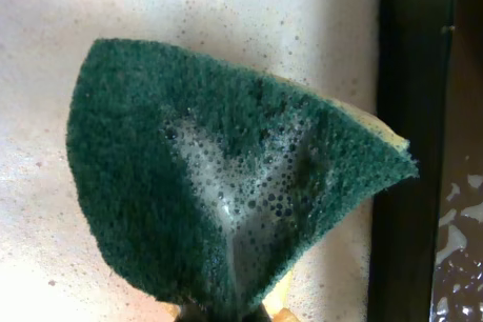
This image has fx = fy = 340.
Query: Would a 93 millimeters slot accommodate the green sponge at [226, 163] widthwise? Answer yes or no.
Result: Yes.
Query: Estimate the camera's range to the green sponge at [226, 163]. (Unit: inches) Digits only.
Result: 3.3
